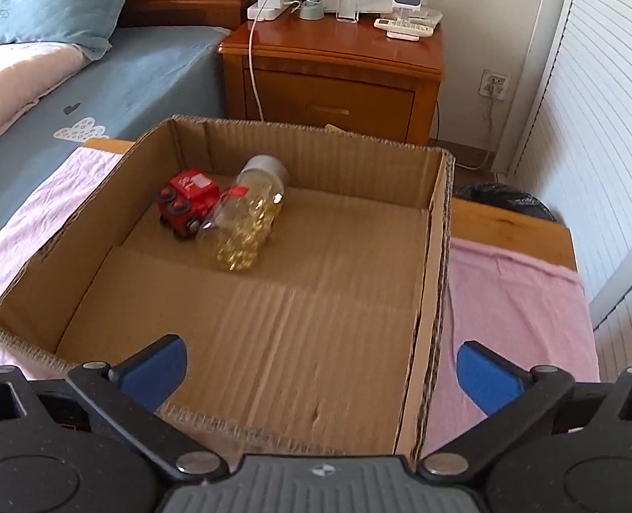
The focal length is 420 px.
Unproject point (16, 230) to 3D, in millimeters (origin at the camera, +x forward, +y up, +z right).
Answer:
(352, 24, -308)

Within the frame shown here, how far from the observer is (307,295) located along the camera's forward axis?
29.4 centimetres

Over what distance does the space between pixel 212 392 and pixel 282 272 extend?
0.106 metres

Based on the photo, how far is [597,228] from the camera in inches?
26.08

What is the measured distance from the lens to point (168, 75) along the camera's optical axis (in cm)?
75.2

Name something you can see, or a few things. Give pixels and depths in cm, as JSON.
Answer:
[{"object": "red truck", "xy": [185, 204], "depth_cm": 31.7}, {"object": "pill bottle", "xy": [245, 219], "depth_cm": 30.0}]

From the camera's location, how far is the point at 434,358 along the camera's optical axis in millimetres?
195

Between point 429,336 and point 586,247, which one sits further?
point 586,247

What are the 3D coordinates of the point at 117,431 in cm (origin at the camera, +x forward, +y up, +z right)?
(6.5, -3.1, -3.6)

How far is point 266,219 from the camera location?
30.9 cm

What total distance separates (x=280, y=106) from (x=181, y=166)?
22.43 inches

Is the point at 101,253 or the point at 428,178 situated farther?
the point at 428,178

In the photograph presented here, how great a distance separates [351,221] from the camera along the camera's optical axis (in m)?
0.351

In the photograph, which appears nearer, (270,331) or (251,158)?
(270,331)

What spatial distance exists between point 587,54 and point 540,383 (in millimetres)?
982

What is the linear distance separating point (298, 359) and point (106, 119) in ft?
2.008

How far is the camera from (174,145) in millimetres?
370

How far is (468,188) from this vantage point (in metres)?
0.935
